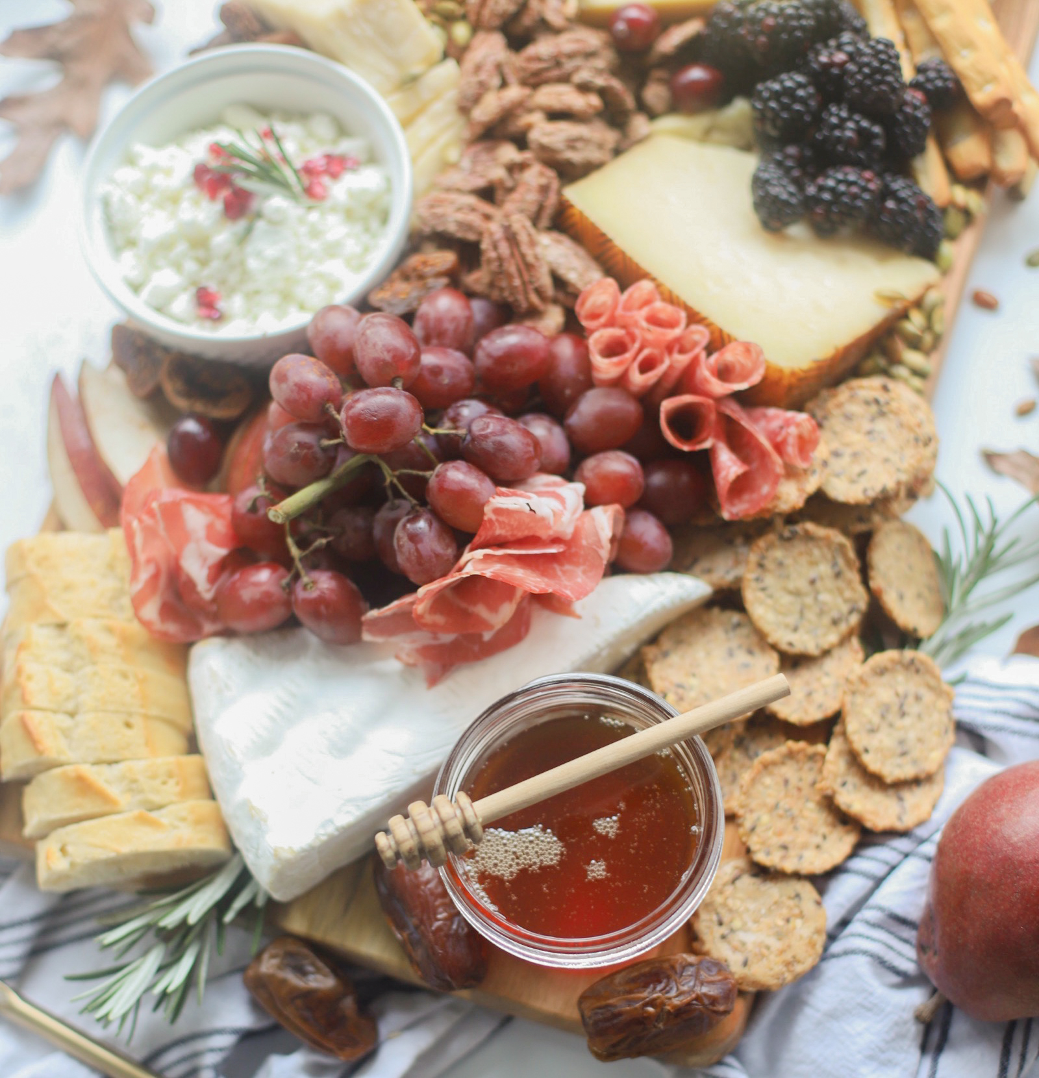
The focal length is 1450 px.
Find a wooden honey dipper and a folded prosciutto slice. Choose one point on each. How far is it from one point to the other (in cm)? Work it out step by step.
Wooden honey dipper: pixel (472, 816), depth ≈ 36.6 cm
Folded prosciutto slice: pixel (503, 576), depth ≈ 40.2 cm
Offset across the image ≈ 6.0 cm
Depth offset = 40.2 - 36.6 = 3.6 cm
Total distance = √(offset across the image² + depth offset²) = √(6.0² + 3.6²) = 7.0 cm
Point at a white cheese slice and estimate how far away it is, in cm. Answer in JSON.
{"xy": [374, 723], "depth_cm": 43.2}
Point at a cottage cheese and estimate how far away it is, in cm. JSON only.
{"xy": [252, 243], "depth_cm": 47.2}
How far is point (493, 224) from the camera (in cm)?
46.3
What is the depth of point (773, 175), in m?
0.470
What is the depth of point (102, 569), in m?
0.462
